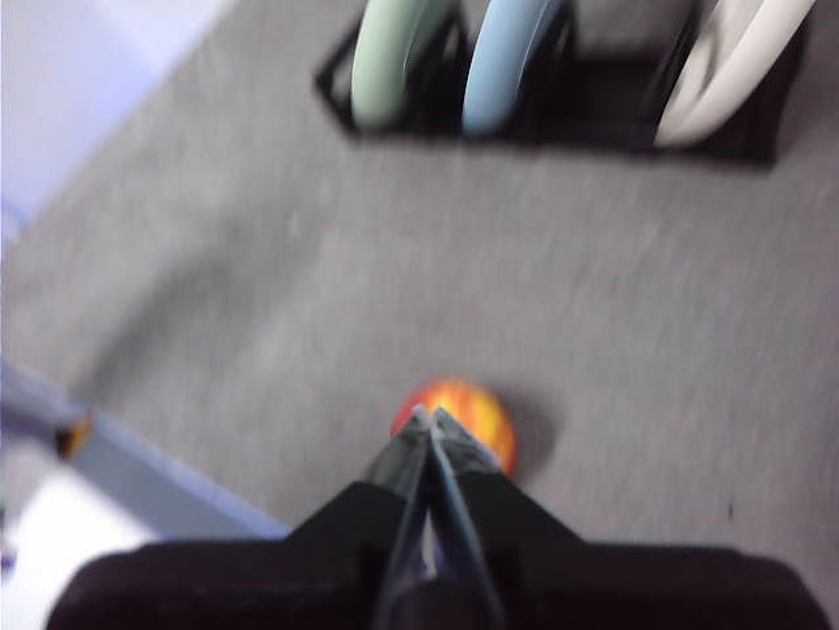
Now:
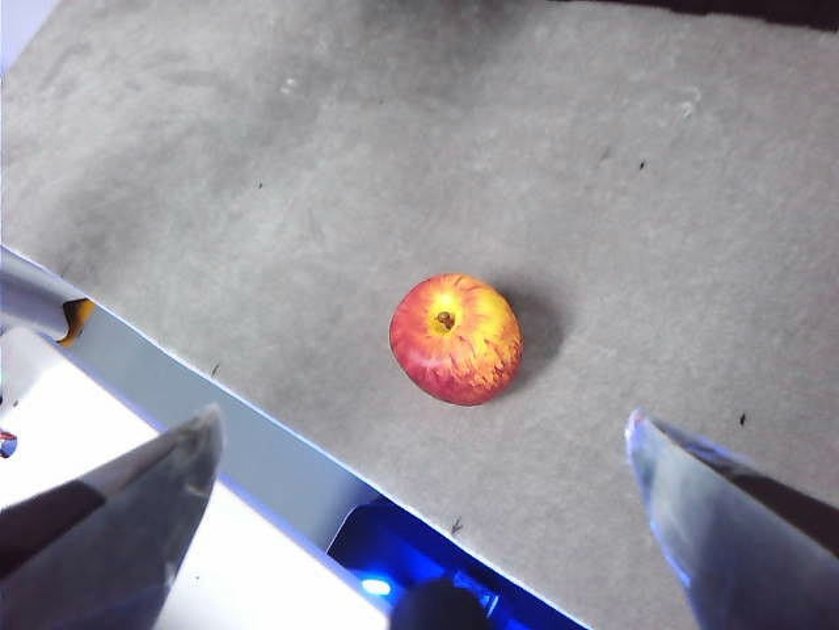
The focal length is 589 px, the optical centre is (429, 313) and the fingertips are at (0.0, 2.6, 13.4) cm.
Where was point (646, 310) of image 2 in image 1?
[631, 409]
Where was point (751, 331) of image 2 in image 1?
[728, 423]
